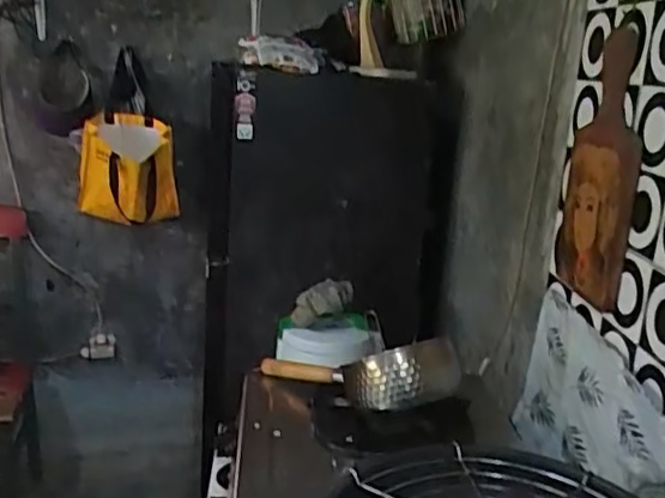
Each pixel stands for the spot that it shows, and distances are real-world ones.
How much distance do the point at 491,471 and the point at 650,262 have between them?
0.319m

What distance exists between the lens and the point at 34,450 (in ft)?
6.363

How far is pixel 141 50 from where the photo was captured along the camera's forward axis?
5.397 ft

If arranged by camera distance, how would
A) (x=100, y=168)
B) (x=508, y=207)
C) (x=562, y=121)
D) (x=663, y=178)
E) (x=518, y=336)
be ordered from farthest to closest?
1. (x=100, y=168)
2. (x=508, y=207)
3. (x=518, y=336)
4. (x=562, y=121)
5. (x=663, y=178)

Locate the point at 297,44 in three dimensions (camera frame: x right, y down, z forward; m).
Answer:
(-0.064, -0.377, 1.288)

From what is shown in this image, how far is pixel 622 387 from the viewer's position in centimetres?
82.3

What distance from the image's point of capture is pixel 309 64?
136.0 cm

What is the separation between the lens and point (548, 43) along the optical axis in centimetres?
112.1

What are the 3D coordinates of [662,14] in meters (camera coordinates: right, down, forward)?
(0.369, -0.263, 0.784)

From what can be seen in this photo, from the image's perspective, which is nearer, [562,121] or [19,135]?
[562,121]

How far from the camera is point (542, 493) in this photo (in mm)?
628

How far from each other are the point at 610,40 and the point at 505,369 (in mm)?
615

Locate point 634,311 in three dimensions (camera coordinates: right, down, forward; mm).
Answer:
(357, 74, 827)

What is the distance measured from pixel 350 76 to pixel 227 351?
67.4 centimetres

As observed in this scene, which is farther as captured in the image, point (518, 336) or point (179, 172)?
point (179, 172)

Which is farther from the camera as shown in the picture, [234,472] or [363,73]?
[363,73]

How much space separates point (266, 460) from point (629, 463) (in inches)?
17.25

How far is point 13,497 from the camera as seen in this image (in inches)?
74.38

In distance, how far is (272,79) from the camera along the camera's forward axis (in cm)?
137.8

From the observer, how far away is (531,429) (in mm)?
1078

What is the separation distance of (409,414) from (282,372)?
0.231m

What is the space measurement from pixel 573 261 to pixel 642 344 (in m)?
0.199

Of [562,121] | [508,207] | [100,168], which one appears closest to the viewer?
[562,121]
